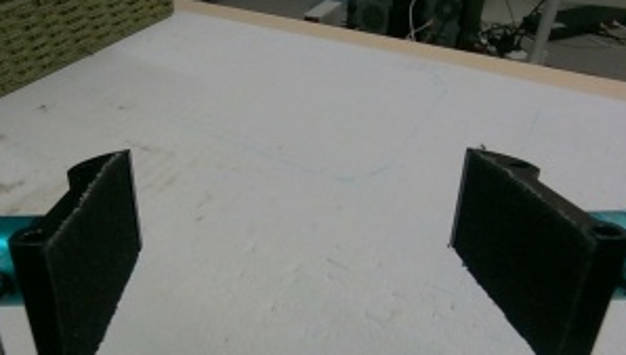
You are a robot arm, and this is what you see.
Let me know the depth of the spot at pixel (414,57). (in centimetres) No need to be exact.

46cm.

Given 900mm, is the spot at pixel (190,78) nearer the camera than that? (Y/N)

Y.

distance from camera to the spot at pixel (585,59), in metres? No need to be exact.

1.94m.

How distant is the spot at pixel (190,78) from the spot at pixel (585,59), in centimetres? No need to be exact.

195cm.

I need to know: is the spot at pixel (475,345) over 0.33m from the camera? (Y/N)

N.

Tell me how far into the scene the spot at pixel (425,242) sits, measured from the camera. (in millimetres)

264mm.

